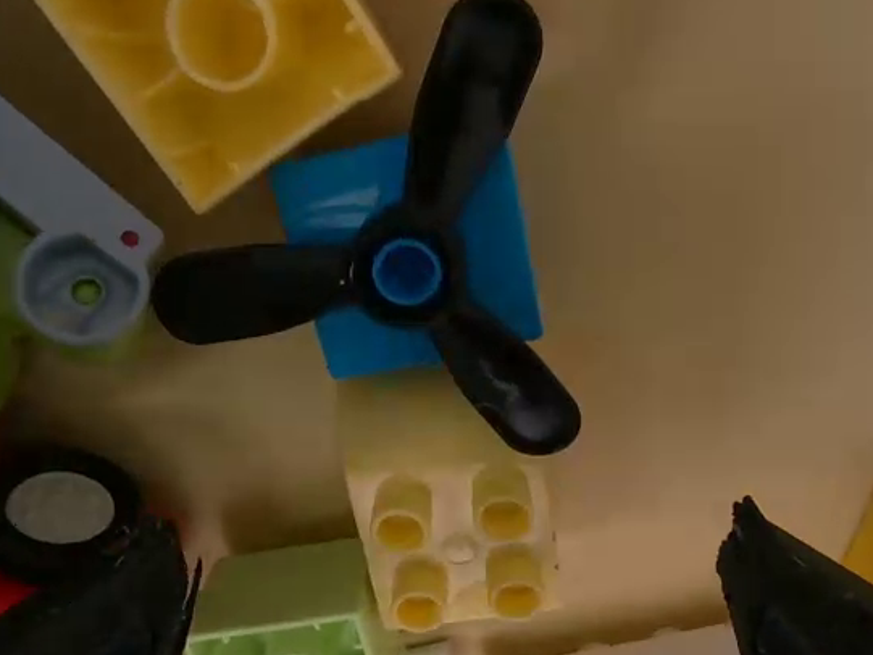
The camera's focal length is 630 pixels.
### What translation of the gripper, in its own frame, lands the fingertips on the upside-down yellow brick at pixel (137, 37), in inches? Digits only. Use signs: + is right and down and forward.
-1.6, -2.8, +0.7

### The gripper should point straight at the three-bladed plastic propeller at pixel (468, 112). How far must it move in each in-plane direction, in inches? Digits only. Use signs: + is right and down.
+0.1, -2.4

### to reach the black propeller at pixel (367, 271) the gripper should move how much each direction in its frame
[inches] Digits only. Use signs: + is right and down and forward.
-0.4, -1.7, +0.3

### Along the approach axis only, how far from the fingertips to the three-bladed plastic propeller at pixel (468, 112), in inches? Digits only.
0.5

